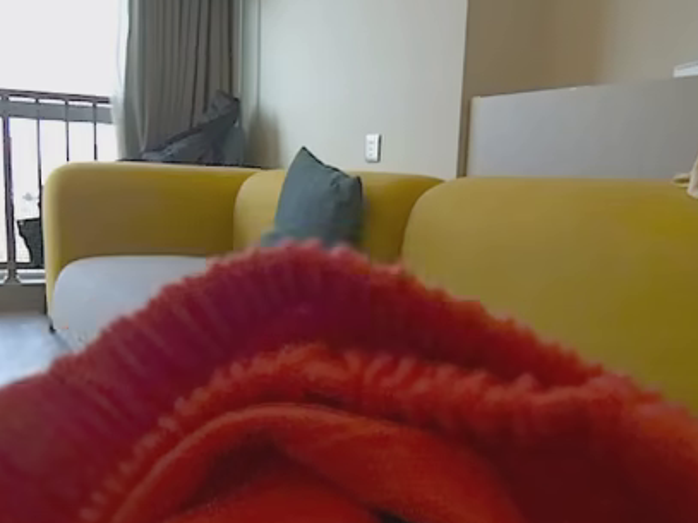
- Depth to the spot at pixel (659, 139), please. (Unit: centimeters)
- approximately 150.1 cm
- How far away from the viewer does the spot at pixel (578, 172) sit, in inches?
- approximately 66.4 in
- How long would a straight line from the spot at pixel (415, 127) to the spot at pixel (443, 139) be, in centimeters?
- approximately 13.4 cm
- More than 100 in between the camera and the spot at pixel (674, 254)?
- no
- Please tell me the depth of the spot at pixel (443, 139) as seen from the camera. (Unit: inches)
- approximately 85.9 in
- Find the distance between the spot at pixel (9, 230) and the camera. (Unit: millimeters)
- approximately 3385 mm
